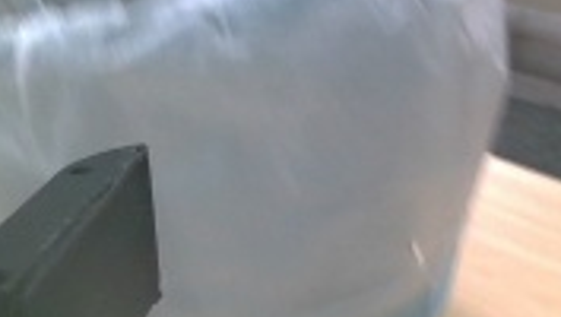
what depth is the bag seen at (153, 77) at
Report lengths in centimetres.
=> 16.6 cm from the camera.
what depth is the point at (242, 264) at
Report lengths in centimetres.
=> 19.8 cm from the camera.
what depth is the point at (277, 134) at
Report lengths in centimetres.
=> 18.2 cm from the camera.
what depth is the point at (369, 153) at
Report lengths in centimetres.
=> 19.5 cm from the camera.
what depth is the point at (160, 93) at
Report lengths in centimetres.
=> 16.8 cm from the camera.
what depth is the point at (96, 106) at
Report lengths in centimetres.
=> 16.8 cm from the camera.
